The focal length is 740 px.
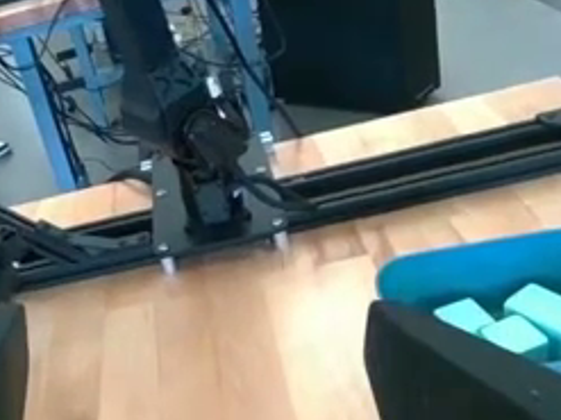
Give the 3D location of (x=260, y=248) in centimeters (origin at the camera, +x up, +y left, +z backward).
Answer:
(-3.5, 2.2, -68.1)

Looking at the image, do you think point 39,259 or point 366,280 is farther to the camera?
point 39,259

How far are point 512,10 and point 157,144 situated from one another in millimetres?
3022

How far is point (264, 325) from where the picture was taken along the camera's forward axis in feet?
1.930

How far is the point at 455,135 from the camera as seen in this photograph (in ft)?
2.571

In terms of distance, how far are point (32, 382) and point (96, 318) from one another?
0.274 feet

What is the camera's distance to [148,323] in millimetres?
611

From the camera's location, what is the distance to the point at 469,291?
54.3cm

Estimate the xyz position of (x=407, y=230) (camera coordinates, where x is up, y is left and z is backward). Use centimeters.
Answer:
(-1.8, -10.6, -67.0)

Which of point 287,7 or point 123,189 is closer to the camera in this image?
point 123,189

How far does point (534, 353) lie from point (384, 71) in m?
2.121

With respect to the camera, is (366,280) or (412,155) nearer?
(366,280)

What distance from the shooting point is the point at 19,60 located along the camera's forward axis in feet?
5.880

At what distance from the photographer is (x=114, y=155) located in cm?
225.0

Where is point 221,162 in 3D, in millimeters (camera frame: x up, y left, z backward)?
(43, 55, -655)

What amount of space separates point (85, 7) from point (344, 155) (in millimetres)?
1209

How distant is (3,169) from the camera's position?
104.64 inches

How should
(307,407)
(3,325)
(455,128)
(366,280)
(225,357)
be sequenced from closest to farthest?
(3,325) → (307,407) → (225,357) → (366,280) → (455,128)

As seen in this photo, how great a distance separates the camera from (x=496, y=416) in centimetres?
8.3

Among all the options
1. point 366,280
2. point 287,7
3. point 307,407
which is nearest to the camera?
point 307,407

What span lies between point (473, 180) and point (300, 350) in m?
0.249

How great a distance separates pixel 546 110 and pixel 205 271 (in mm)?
381

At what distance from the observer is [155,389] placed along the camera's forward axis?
544mm
